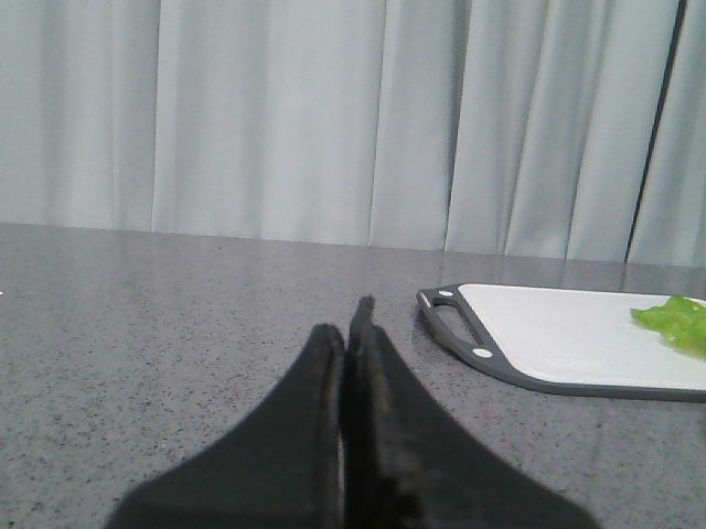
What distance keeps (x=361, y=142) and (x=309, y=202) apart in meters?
0.114

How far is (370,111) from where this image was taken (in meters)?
0.763

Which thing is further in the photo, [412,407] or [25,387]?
[25,387]

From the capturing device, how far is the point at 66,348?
16.11 inches

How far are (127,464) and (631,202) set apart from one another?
2.536 feet

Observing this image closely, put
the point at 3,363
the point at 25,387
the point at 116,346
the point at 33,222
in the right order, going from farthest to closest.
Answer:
the point at 33,222 > the point at 116,346 > the point at 3,363 > the point at 25,387

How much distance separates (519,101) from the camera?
778 mm

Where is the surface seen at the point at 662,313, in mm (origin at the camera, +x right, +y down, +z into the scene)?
(299, 71, 530)

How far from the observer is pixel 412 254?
30.80 inches

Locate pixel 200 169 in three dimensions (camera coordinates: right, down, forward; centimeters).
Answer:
(-21.9, -10.1, 77.1)

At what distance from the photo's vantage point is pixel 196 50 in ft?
2.403

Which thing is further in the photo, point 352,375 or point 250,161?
point 250,161

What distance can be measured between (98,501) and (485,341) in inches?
12.40

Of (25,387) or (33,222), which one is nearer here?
(25,387)

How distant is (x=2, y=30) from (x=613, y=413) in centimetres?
82.3

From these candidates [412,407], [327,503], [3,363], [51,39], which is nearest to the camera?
[327,503]

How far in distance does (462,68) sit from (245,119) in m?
0.312

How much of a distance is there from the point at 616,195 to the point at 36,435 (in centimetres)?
78.2

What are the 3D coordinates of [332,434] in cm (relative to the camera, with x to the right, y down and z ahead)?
(-0.3, 3.0, 8.3)

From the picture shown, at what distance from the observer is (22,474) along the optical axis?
27.1 centimetres

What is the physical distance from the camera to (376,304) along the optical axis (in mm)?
557

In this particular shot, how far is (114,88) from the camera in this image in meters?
0.738

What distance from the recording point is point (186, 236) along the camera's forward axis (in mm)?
783
